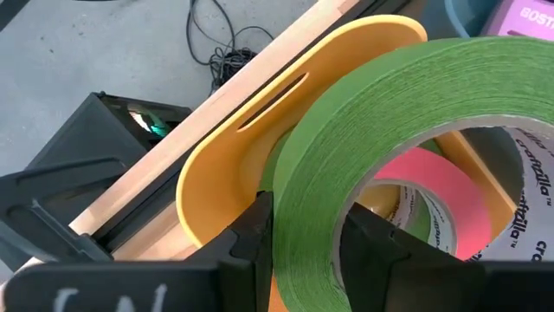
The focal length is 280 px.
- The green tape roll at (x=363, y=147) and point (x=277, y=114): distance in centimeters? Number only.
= 10
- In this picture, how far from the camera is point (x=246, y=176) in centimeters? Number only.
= 20
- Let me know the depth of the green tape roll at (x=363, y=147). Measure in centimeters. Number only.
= 8
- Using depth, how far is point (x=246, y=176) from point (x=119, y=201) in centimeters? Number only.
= 10
